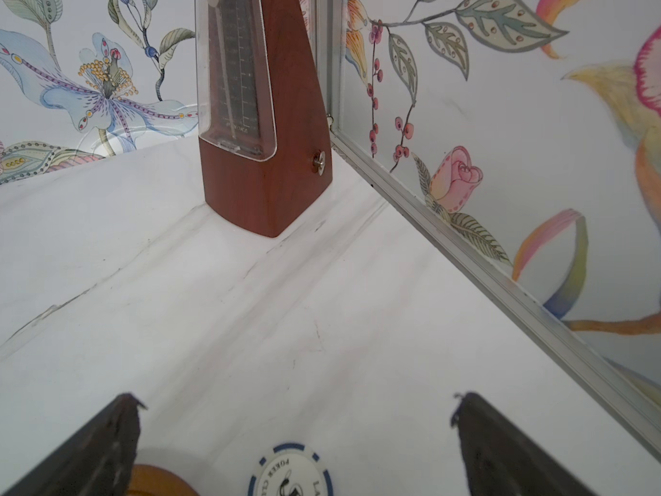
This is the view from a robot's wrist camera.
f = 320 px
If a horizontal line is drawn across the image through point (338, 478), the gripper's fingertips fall above it.
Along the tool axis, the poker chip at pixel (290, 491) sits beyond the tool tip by 2.1 cm.
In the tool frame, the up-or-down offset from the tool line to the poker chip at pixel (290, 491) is 8.5 cm down.
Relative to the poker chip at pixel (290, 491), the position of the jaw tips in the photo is higher.
